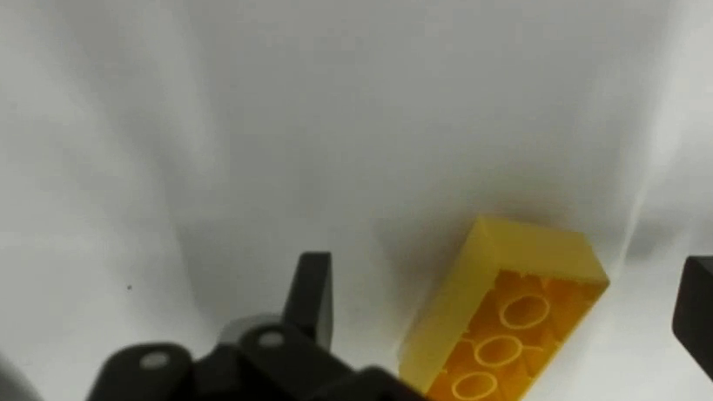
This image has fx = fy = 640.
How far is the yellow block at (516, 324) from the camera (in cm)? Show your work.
Real span ~ 3.7 cm
Edges: (445, 275), (557, 352)
Span in pixels = sqrt((557 - 445)**2 + (352 - 275)**2) = 136 px
Distance from the camera = focal length * real span / span in pixels = 640 * 3.7 / 136 = 17.4 cm
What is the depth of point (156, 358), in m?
0.105
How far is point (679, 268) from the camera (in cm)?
19.1
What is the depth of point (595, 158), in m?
0.158
